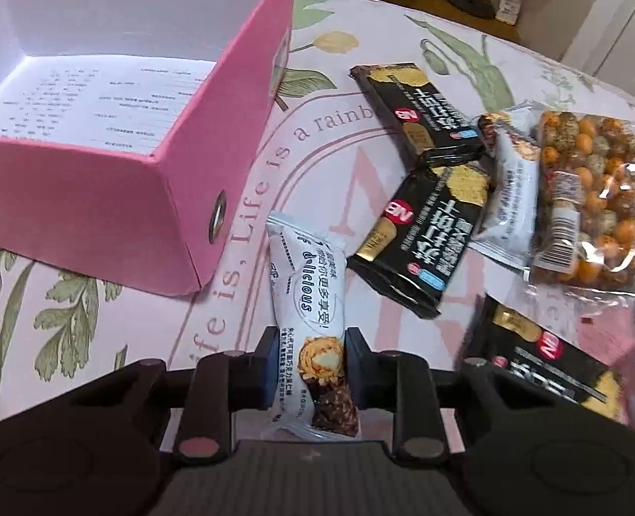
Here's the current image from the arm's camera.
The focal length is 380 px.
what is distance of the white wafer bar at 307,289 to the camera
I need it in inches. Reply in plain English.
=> Along the camera's viewing axis, the white wafer bar at 307,289 is 5.9 inches out.
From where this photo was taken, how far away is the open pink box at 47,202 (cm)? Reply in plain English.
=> Measured from the camera, the open pink box at 47,202 is 11.7 centimeters away.
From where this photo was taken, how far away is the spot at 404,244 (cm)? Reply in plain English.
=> Seen from the camera, the spot at 404,244 lies at a depth of 20.5 centimeters.
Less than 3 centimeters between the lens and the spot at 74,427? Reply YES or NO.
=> NO.
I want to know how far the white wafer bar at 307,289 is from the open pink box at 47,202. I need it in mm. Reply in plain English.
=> Straight-line distance, the white wafer bar at 307,289 to the open pink box at 47,202: 107 millimeters.
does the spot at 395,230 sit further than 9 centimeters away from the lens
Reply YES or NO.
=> YES.
